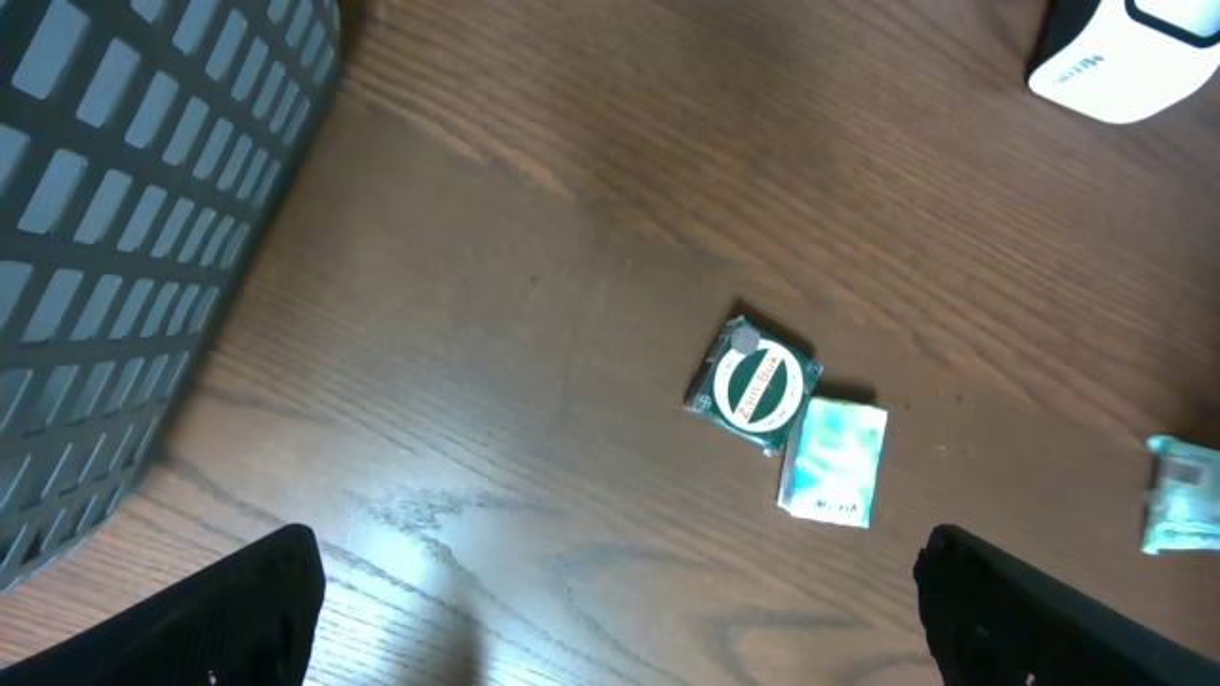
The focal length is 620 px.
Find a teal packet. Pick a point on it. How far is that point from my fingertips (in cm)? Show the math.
Where the fingertips would meet: pixel (609, 563), depth ≈ 9.5 cm
Teal packet: pixel (828, 483), depth ≈ 37.7 cm
Ahead = object depth − fingertip depth = 37.7 − 9.5 = 28.2 cm
Right of the fingertips ≈ 13.1 cm
Down from the fingertips ≈ 5.1 cm
Straight-line distance = √(ahead² + right² + down²) = √(28.2² + 13.1² + 5.1²) = 31.5 cm
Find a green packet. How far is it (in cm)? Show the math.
Location: (1184, 498)
Edges: (1180, 441), (1180, 549)
Size in the image = 549 − 441 = 108 px
Real size ≈ 7.7 cm
Depth = focal length × real size ÷ size in the image = 620 × 7.7 ÷ 108 = 44.2 cm
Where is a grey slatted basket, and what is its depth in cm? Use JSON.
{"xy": [166, 94], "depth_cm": 21.0}
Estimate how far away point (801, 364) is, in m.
0.38
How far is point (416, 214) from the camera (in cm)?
37.8
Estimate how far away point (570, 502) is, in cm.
38.8
